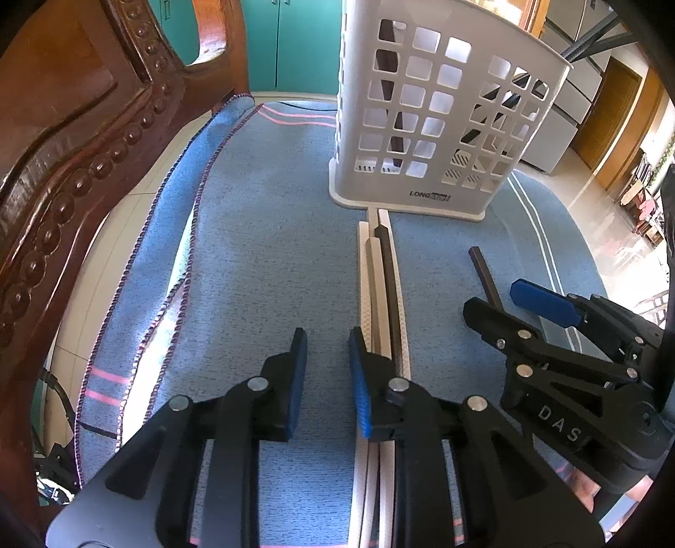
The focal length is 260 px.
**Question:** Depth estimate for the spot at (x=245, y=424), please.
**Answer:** 6.0 cm

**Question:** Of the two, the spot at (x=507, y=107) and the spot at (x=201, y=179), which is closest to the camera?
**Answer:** The spot at (x=507, y=107)

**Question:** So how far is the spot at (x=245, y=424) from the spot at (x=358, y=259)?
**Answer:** 11.6 cm

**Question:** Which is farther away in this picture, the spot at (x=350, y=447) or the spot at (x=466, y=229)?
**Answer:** The spot at (x=466, y=229)

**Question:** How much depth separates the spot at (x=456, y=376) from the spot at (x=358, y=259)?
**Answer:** 3.5 cm

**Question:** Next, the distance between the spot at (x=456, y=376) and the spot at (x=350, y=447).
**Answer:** 6.8 cm

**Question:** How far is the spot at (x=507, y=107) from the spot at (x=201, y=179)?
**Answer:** 20.4 cm

